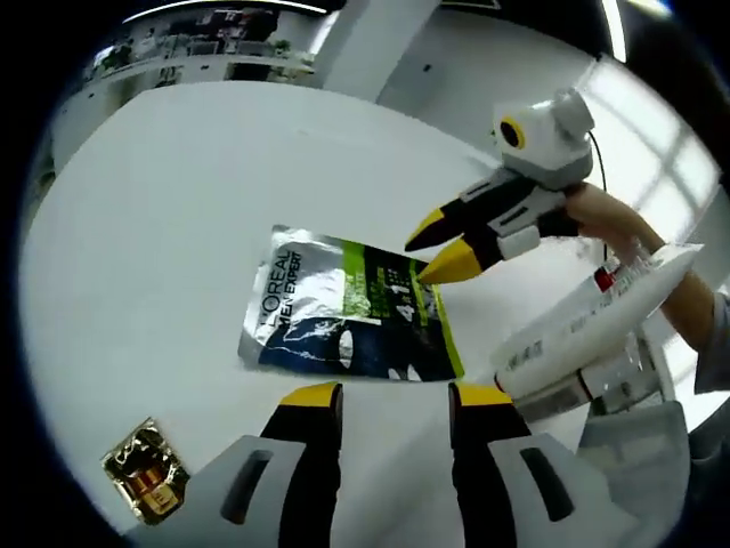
Which is farther from the spot the photo was taken from, the spot at <301, 228> or the spot at <479, 281>? the spot at <479, 281>
i need the depth for the spot at <222, 170> about 0.197 meters
The spot at <264, 104> is how far from the camera? about 0.371 meters
What depth would a depth sensor at the camera report for the spot at <331, 135>? about 0.373 meters
